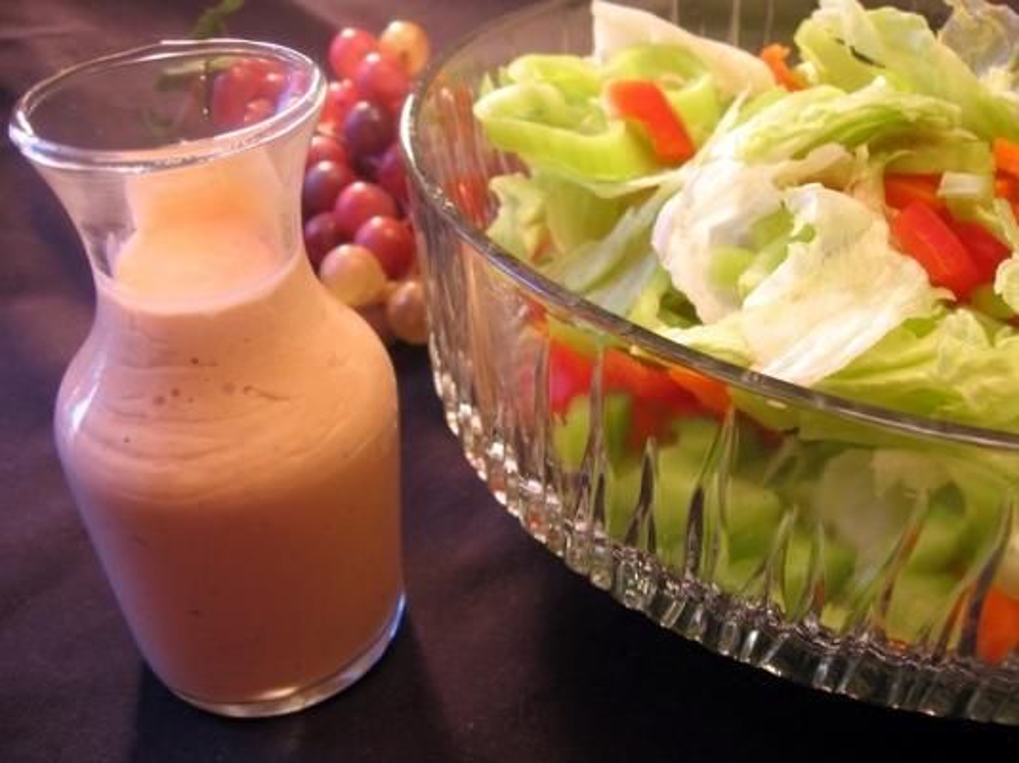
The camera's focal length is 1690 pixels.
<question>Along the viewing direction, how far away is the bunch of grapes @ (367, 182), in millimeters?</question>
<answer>497 mm</answer>
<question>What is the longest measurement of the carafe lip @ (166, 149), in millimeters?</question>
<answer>59 mm</answer>
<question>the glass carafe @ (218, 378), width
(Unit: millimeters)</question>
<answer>65 mm</answer>
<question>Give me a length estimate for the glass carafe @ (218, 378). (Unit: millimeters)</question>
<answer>132 mm</answer>
